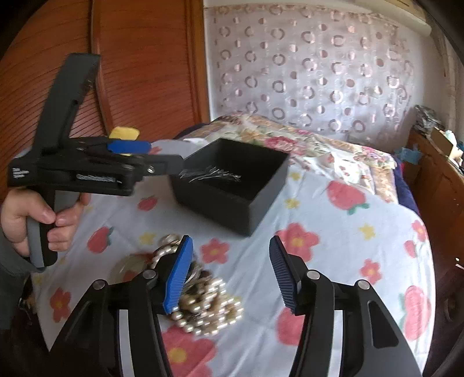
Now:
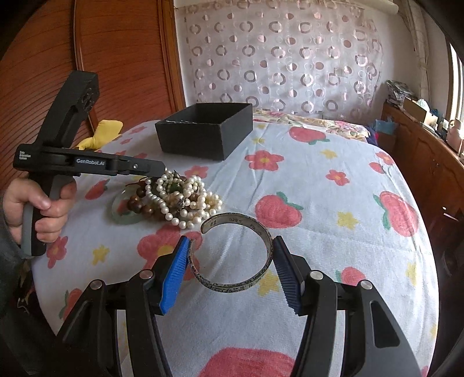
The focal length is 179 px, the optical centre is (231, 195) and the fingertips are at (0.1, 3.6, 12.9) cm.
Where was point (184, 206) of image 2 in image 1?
[199, 318]
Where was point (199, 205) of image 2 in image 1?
[217, 317]
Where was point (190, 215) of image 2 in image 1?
[206, 324]
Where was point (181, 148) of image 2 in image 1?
[200, 207]
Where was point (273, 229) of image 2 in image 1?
[292, 346]
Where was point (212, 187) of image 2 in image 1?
[232, 282]
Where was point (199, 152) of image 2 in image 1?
[221, 217]
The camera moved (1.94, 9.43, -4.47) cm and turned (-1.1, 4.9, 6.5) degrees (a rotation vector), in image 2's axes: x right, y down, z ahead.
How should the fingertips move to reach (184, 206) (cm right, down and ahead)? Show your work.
Same point in image 1: (199, 318)
Lens distortion: too large to triangulate
Estimated depth ≈ 16.7 cm
Right of the camera = (x - centre x) * depth / focal length = (184 - 231) * 16.7 / 179 = -4.4 cm
Down from the camera = (y - centre y) * depth / focal length = (206 - 195) * 16.7 / 179 = 1.0 cm
Offset = (right, down, depth) - fingertips = (-4.4, 1.0, 16.7) - (0.1, 3.6, 12.9) = (-4.5, -2.6, 3.8) cm
Between the fingers? no
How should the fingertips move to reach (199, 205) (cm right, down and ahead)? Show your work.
Same point in image 1: (217, 317)
Lens distortion: too large to triangulate
Estimated depth ≈ 17.1 cm
Right of the camera = (x - centre x) * depth / focal length = (199 - 231) * 17.1 / 179 = -3.1 cm
Down from the camera = (y - centre y) * depth / focal length = (205 - 195) * 17.1 / 179 = 1.0 cm
Offset = (right, down, depth) - fingertips = (-3.1, 1.0, 17.1) - (0.1, 3.6, 12.9) = (-3.2, -2.6, 4.2) cm
Between the fingers? no
